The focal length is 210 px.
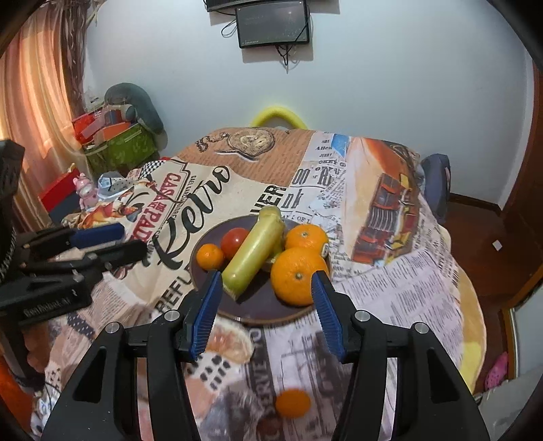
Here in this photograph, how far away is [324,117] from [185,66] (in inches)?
38.51

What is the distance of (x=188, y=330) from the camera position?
0.070 m

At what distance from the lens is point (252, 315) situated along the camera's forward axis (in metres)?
0.224

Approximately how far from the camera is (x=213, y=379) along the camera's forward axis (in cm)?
17.7

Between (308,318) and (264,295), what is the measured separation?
6.3 cm

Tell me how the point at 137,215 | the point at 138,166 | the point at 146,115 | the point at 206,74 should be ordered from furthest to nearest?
1. the point at 138,166
2. the point at 146,115
3. the point at 206,74
4. the point at 137,215

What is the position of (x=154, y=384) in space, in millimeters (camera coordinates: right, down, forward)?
(-33, 47, 42)

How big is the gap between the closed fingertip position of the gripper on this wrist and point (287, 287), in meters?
0.093

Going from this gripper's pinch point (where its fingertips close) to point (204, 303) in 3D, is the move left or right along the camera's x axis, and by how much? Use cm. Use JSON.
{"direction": "left", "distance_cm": 2.9}

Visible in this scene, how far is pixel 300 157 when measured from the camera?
0.501 metres

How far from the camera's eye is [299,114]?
1151 mm

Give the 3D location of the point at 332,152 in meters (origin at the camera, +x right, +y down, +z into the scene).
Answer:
(0.165, -0.177, 0.477)

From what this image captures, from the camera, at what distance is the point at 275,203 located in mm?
405

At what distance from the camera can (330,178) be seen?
1.388 feet

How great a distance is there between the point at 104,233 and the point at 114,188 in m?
0.618

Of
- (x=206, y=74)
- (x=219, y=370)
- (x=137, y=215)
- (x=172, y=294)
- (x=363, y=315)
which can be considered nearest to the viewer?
(x=363, y=315)

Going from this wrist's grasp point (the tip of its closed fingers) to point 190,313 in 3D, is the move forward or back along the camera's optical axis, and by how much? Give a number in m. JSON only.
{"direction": "back", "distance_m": 0.051}

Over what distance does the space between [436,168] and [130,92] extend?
2.096 m

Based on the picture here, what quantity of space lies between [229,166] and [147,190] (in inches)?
7.82

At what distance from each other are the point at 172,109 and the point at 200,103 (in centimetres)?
24.8

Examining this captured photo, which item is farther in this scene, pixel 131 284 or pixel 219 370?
pixel 131 284

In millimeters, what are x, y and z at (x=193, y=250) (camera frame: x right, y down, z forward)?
(-103, 37, 290)

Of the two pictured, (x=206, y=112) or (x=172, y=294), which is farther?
(x=206, y=112)

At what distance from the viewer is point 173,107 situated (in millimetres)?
1247

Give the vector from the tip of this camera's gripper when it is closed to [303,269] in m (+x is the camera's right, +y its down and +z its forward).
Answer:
(0.039, 0.010, 0.085)

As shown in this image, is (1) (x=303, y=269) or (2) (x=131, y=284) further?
(2) (x=131, y=284)

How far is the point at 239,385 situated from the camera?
0.172 meters
